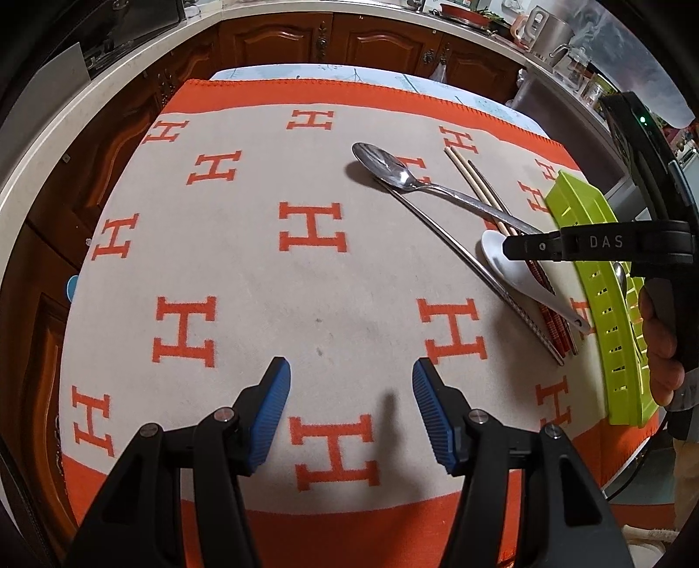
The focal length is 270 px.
Of pixel (513, 112) and pixel (223, 377), which one is farther from the camera? Tell me briefly.
=> It would be pixel (513, 112).
Find the distance between pixel (214, 398) and pixel (233, 380). Use millimeters. Tell me briefly.
=> About 16 millimeters apart.
Need depth of pixel (522, 262) from the camera. Use millimeters. Tell me briefly.
=> It's 196 millimeters away.
Which is at a greater distance from the camera, pixel (214, 398) or pixel (491, 181)? Tell me briefly.
=> Pixel (491, 181) sits farther back.
What's the camera depth reading for pixel (333, 510)? Use millimeters. Tell me briefly.
=> About 117 millimeters from the camera.
How far away does pixel (233, 380) sit from the point where this was shot? Use millimeters. Tell me briefly.
=> Looks like 140 millimeters.
